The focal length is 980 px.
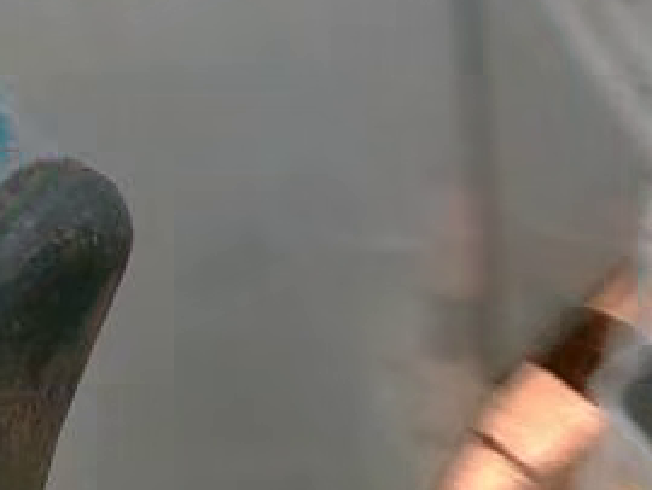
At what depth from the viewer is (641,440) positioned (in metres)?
0.618

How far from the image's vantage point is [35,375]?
8.3 cm

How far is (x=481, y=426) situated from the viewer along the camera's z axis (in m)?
0.903

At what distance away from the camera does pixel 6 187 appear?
0.093 metres

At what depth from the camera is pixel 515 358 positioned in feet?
2.868

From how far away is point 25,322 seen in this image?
0.078 metres

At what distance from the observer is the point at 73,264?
0.088 meters
